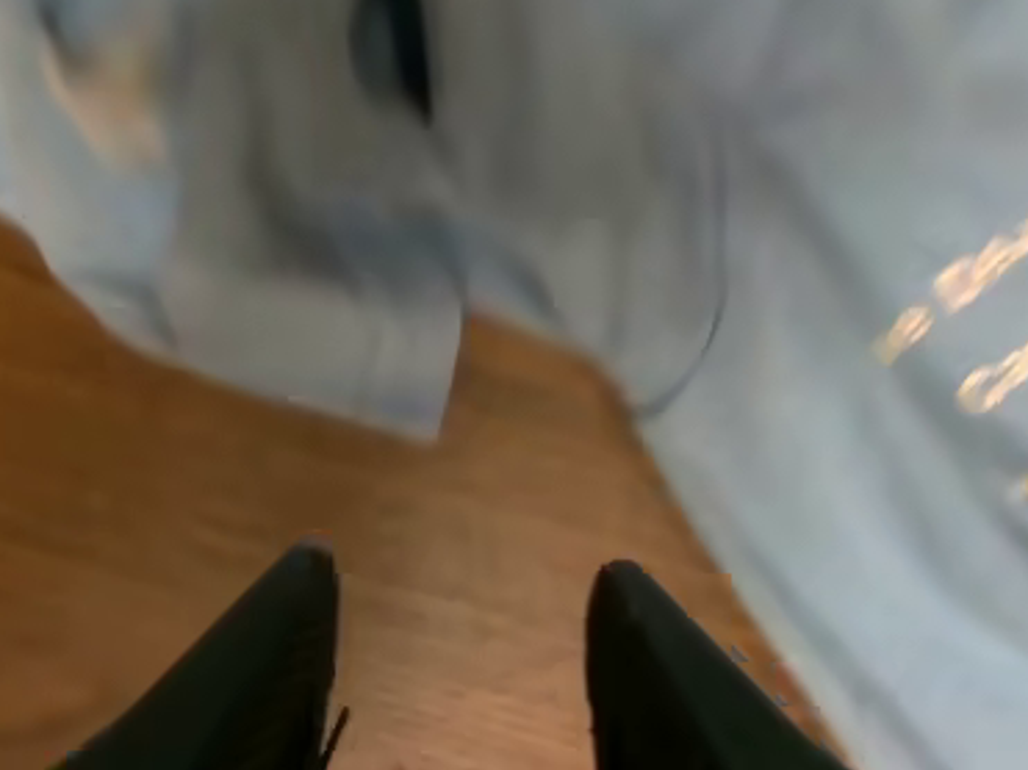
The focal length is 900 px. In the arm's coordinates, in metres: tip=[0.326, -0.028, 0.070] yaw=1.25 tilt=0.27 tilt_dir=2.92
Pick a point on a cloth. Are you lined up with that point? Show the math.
Cloth: at (874, 153)
Going straight down, the gripper lands at: (475, 376)
Error right in the picture ≈ 0.072 m
Error up in the picture ≈ 0.044 m
Picture right, in the arm's axes = (cos(yaw), sin(yaw)) = (cos(1.25), sin(1.25)) = (0.315, 0.949)
Picture up, in the arm's axes = (-sin(yaw), cos(yaw)) = (-0.949, 0.315)
Move = error right * picture right + error up * picture up = 0.072 * (0.315, 0.949) + 0.044 * (-0.949, 0.315) = (-0.019, 0.082) m
Goal = tip + move = (0.326, -0.028) + (-0.019, 0.082) = (0.307, 0.054) m
Length of the move = sqrt((-0.019)^2 + 0.082^2) = 0.084 m
Lined up (within 0.02 m)? 0.084 >= 0.02, so no
